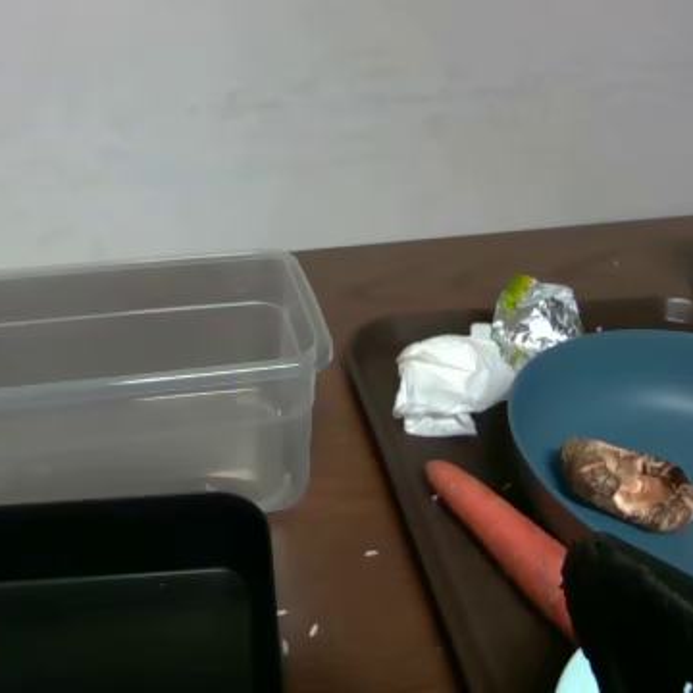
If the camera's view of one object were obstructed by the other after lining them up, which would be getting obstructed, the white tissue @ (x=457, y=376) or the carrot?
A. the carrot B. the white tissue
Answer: B
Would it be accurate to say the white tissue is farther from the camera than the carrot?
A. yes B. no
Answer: A
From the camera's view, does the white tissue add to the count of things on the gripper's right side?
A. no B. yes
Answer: B
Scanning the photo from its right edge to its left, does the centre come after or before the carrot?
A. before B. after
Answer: B
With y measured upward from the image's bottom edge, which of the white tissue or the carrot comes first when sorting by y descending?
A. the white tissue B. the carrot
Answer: A
